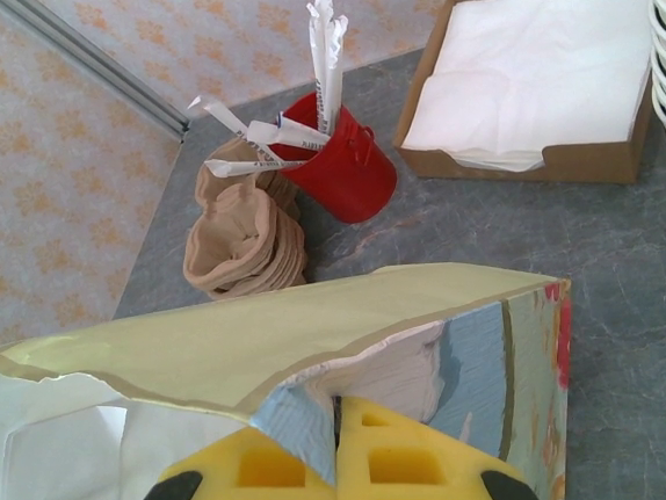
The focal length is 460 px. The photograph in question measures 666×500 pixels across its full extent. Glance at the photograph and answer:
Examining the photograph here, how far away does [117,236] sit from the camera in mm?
824

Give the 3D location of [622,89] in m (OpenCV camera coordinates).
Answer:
(0.224, -0.124, 0.345)

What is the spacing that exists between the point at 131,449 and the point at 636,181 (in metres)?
0.39

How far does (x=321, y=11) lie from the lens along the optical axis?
0.35m

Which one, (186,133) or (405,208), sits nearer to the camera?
(405,208)

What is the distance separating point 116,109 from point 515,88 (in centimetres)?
70.8

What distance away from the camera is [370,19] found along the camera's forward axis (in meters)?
0.58

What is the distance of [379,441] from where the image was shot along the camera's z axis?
2.83 inches

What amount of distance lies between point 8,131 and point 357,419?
818 mm

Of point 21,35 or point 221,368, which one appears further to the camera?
point 21,35

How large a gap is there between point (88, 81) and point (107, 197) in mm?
202

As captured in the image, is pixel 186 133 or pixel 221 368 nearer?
pixel 221 368

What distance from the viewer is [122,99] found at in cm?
83.4

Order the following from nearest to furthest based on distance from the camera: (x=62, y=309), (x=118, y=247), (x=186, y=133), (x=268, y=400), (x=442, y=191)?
(x=268, y=400), (x=442, y=191), (x=62, y=309), (x=118, y=247), (x=186, y=133)

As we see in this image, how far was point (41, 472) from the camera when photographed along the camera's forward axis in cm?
14.9

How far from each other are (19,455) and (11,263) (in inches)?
26.61

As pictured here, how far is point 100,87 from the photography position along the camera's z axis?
2.639 feet

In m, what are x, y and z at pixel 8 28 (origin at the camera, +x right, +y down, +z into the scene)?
(-0.498, -0.340, 0.696)

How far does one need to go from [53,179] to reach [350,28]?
53.2 centimetres

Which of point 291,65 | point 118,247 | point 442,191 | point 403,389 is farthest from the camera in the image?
point 118,247

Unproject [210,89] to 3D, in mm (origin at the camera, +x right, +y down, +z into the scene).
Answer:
(-217, -284, 804)

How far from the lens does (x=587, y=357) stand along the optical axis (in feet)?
1.08

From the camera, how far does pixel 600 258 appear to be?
0.35 m
